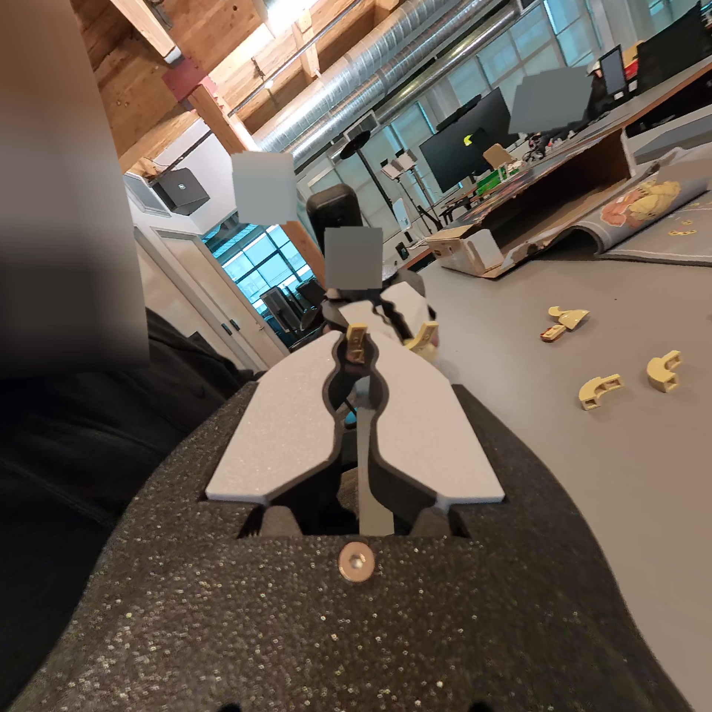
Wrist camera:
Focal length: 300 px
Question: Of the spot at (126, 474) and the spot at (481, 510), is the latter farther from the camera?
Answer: no

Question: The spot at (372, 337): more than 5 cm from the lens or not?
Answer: yes

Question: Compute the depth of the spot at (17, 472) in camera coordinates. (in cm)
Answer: 16.8

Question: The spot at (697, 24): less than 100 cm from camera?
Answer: no

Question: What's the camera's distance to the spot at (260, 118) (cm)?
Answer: 439.6

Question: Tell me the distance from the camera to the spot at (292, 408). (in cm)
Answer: 8.5

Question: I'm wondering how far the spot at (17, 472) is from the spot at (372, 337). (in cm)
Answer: 21.6

